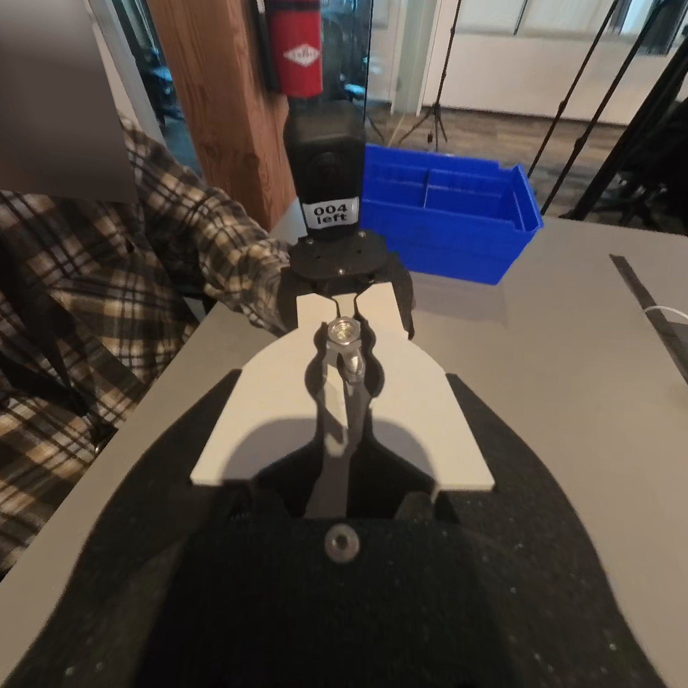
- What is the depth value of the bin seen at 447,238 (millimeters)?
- 388 mm.
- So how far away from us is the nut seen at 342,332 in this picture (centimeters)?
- 14.0 cm.
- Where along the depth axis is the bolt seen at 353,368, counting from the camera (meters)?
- 0.154 m.
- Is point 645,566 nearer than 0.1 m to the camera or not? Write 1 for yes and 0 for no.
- 0
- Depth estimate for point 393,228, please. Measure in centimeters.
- 39.3 cm.
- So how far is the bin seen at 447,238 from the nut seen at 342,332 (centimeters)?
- 31.5 cm.
